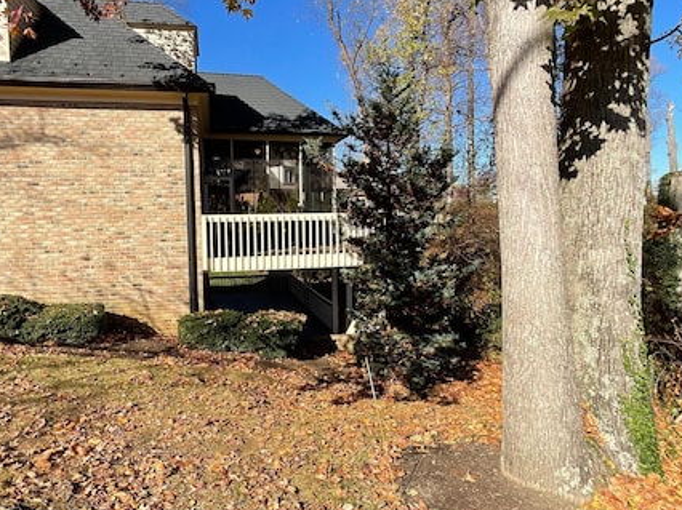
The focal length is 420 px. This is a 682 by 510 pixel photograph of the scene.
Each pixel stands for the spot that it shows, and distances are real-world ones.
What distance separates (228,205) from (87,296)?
4094 mm

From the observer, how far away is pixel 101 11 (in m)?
8.98

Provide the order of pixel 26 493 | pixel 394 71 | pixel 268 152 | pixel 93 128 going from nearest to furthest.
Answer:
pixel 26 493 → pixel 394 71 → pixel 93 128 → pixel 268 152

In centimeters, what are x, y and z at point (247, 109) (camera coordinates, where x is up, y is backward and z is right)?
(427, -1199, -280)

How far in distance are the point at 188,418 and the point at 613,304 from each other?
4.42 m

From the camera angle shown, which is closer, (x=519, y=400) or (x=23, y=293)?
(x=519, y=400)

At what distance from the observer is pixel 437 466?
161 inches

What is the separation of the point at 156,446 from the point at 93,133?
684cm

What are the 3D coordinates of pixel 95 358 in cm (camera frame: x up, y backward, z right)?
(-168, -648, -399)

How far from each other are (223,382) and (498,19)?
218 inches

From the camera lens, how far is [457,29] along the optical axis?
52.5 ft

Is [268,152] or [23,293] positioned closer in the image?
[23,293]

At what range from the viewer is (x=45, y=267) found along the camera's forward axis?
8.04 metres

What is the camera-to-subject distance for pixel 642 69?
154 inches

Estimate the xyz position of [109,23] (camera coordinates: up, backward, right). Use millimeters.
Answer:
(5588, -9390, -5587)

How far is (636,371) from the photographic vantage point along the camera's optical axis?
4089mm

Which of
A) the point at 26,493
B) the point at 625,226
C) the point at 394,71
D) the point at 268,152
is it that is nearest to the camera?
the point at 26,493

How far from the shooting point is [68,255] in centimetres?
814

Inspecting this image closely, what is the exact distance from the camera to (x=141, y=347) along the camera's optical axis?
770cm

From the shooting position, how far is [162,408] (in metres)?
4.98

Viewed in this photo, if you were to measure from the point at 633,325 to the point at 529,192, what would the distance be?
65.1 inches

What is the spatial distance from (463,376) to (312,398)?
3.13m
